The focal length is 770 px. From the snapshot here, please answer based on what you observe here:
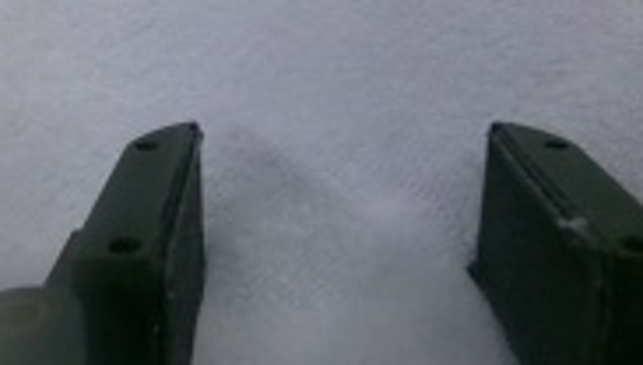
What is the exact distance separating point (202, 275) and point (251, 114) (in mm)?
37

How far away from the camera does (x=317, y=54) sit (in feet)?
0.436

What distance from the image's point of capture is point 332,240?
0.111m

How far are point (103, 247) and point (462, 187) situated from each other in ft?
0.189

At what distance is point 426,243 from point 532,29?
44 millimetres

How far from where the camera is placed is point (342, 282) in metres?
0.107

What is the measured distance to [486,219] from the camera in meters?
0.098

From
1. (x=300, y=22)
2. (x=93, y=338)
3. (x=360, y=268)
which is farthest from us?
(x=300, y=22)

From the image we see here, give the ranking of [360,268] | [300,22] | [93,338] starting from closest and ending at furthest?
[93,338], [360,268], [300,22]

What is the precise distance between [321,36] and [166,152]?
0.170ft

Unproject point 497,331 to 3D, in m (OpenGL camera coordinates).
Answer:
(0.022, -0.019, -0.099)

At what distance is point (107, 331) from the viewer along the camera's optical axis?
0.239 feet

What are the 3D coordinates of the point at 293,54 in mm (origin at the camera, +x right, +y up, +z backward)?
(-5, 23, -134)

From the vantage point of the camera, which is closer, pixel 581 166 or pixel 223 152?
pixel 581 166

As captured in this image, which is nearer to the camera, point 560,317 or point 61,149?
point 560,317

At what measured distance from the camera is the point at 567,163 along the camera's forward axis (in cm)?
8.8

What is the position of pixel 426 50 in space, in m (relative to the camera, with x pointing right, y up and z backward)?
(0.018, 0.022, -0.129)

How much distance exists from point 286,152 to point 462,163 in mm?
28

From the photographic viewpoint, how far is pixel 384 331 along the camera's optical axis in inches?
3.95

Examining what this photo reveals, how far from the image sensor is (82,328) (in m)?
0.066

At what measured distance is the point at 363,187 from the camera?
11.4cm

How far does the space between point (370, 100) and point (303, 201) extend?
0.021 meters

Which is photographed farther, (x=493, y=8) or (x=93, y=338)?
(x=493, y=8)
